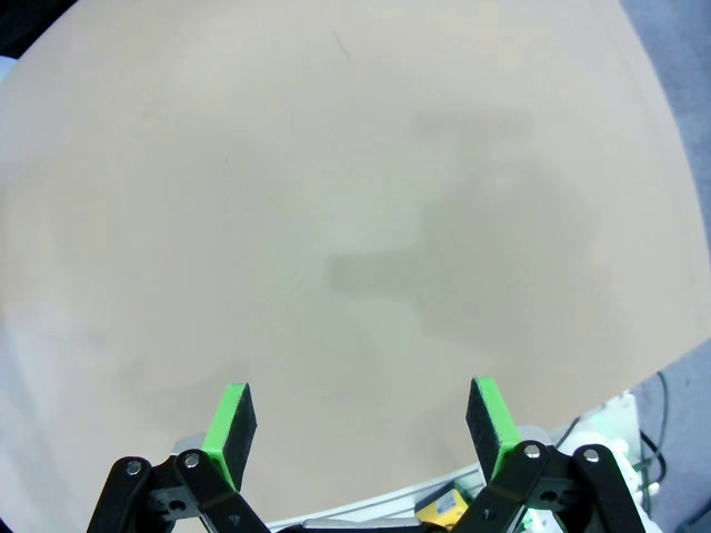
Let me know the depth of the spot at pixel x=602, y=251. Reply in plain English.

Along the camera's viewing axis, the spot at pixel x=602, y=251 is 29.4 centimetres out.

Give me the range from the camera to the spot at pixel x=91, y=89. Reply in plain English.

From the lens, the spot at pixel x=91, y=89 is about 29.4 centimetres away.

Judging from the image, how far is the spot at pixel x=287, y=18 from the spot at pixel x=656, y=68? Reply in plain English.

Taking depth into account, the spot at pixel x=287, y=18 and the spot at pixel x=656, y=68 are 144.3 centimetres apart.

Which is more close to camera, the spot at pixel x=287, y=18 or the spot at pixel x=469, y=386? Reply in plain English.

Between the spot at pixel x=287, y=18 and the spot at pixel x=469, y=386, the lens is nearest to the spot at pixel x=287, y=18.

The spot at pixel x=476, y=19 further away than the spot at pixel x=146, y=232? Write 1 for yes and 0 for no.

0

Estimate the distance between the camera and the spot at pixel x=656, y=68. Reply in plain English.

The depth of the spot at pixel x=656, y=68 is 100.9 centimetres.

